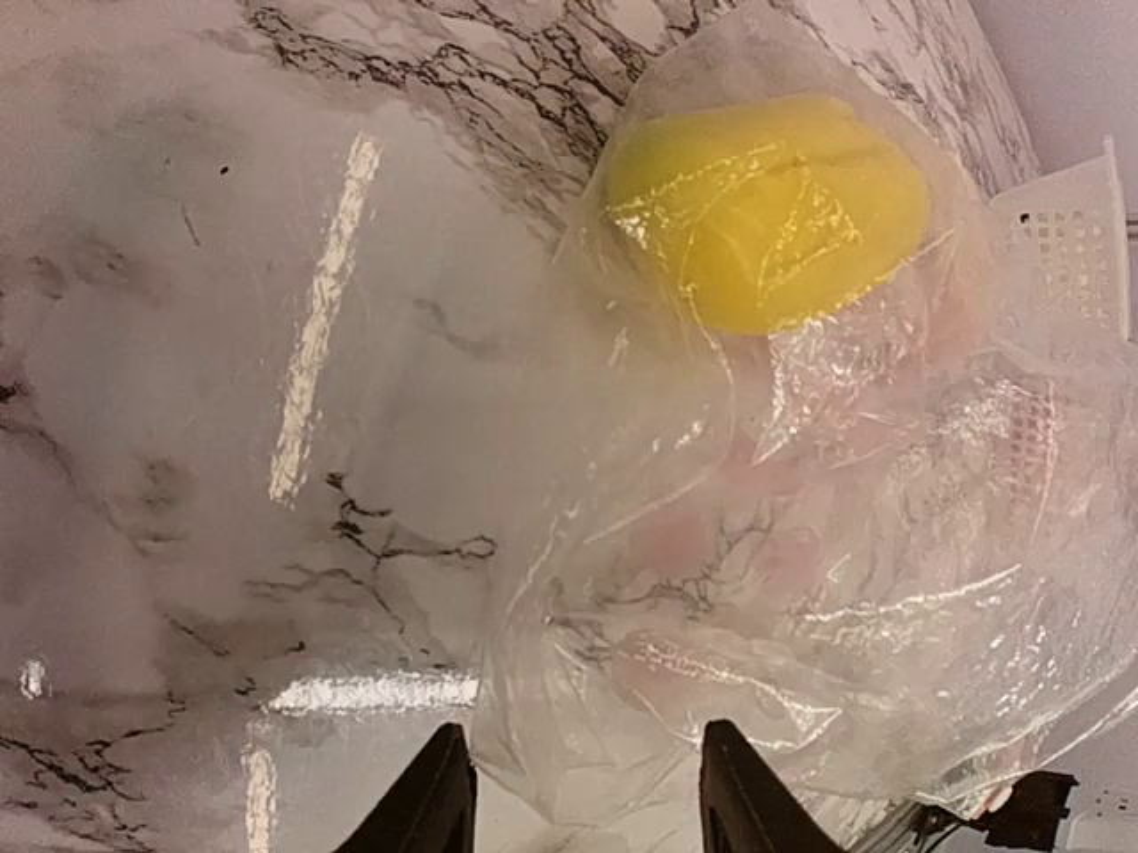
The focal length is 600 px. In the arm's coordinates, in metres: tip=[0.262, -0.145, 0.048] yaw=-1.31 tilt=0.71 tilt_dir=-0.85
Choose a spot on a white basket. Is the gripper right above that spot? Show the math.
White basket: at (1064, 217)
Where the gripper would land: (462, 651)
Gap right in the picture ≈ 0.383 m
Gap up in the picture ≈ 0.162 m
Picture right, in the arm's axes = (cos(yaw), sin(yaw)) = (cos(-1.31), sin(-1.31)) = (0.258, -0.966)
Picture up, in the arm's axes = (-sin(yaw), cos(yaw)) = (0.966, 0.258)
Move = gap right · picture right + gap up · picture up = 0.383 · (0.258, -0.966) + 0.162 · (0.966, 0.258) = (0.255, -0.328) m
Goal = tip + move = (0.262, -0.145) + (0.255, -0.328) = (0.517, -0.473) m
Distance to move = √(0.255² + (-0.328)²) = 0.415 m
Lined up (within 0.02 m)? 0.415 ≥ 0.02, so no
